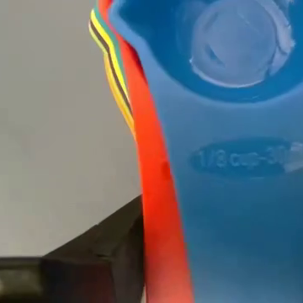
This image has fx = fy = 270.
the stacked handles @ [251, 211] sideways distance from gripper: 0.008 m right
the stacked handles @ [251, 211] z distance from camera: 0.076 m
